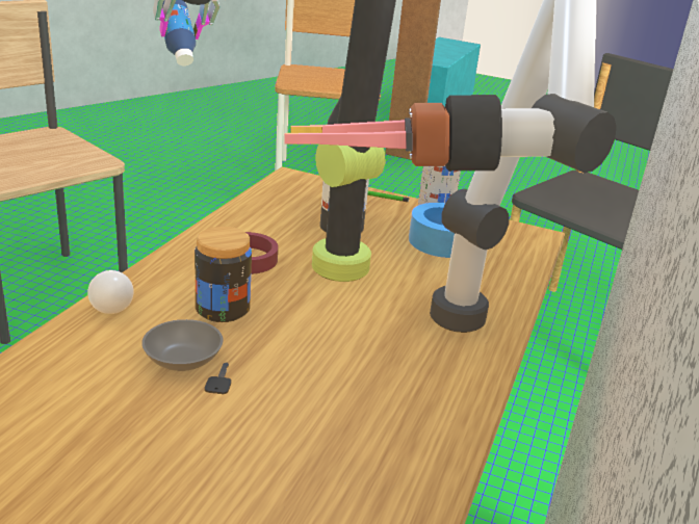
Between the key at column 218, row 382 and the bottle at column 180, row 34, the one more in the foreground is the key.
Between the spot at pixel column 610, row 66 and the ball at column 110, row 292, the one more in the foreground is the ball at column 110, row 292.
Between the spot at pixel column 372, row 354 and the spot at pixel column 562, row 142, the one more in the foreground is the spot at pixel column 562, row 142.
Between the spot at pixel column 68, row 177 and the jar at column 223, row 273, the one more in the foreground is the jar at column 223, row 273.
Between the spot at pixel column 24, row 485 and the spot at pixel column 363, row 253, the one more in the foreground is the spot at pixel column 24, row 485.
